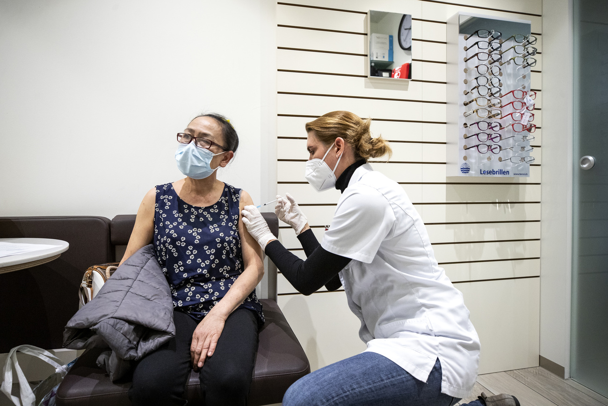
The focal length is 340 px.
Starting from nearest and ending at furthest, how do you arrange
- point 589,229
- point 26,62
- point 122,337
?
point 122,337 < point 26,62 < point 589,229

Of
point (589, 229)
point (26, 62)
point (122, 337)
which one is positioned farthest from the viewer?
point (589, 229)

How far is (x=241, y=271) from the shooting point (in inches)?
69.4

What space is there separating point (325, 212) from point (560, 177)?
5.86 feet

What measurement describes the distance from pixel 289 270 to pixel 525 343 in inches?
90.9

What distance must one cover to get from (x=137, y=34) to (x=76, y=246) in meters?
1.32

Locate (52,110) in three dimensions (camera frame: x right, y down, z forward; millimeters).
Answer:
(-1501, -552, 2033)

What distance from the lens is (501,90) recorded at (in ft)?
8.09

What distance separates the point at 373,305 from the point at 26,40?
243 centimetres

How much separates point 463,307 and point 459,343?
0.51 feet

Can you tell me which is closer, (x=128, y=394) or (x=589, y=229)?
(x=128, y=394)

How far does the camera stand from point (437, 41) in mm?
2479

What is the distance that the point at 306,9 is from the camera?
88.5 inches

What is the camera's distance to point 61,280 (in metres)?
1.94

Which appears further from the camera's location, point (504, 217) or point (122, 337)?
point (504, 217)

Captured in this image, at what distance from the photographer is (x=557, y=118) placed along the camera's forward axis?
2.54 meters

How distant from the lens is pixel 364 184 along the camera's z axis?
1.33 m

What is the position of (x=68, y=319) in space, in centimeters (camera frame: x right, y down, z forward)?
(-134, 66, 194)

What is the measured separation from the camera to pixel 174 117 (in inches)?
85.4

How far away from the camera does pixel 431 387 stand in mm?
1151

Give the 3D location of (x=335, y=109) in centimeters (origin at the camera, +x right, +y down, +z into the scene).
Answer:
(21, -63, 229)

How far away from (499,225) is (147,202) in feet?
8.12

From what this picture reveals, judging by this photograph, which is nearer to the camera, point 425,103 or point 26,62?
point 26,62
